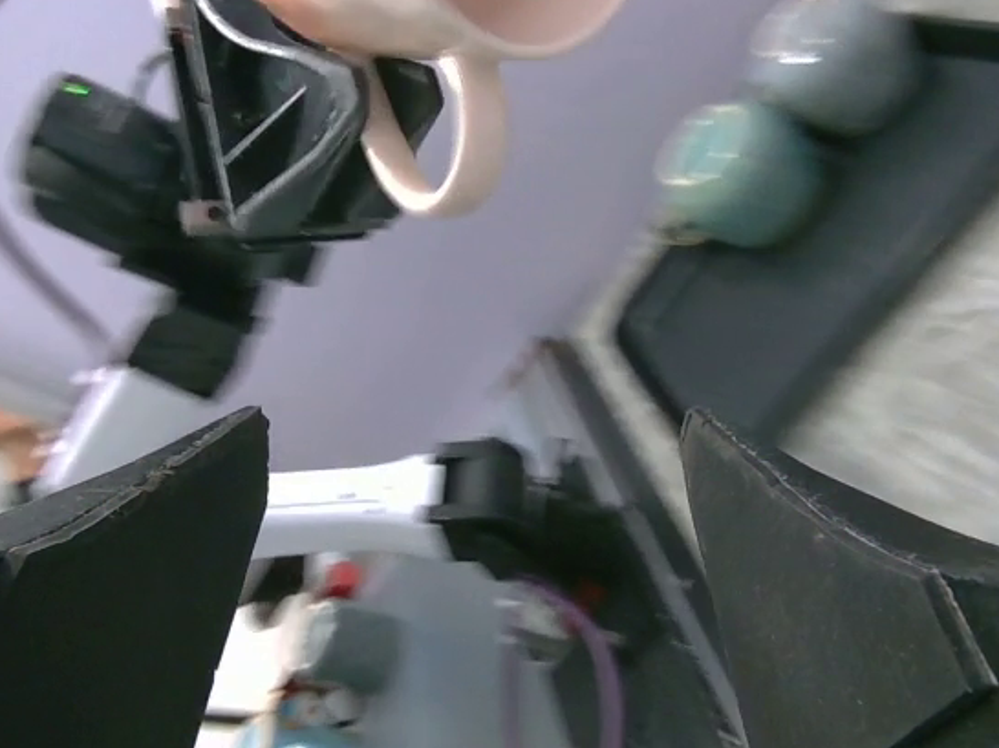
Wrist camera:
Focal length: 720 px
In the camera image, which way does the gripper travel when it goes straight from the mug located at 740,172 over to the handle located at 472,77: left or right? left
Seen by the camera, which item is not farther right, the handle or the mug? the handle
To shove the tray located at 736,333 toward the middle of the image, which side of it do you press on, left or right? right
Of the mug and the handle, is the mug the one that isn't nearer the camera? yes
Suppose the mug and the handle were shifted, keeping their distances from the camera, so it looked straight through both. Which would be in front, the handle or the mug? the handle
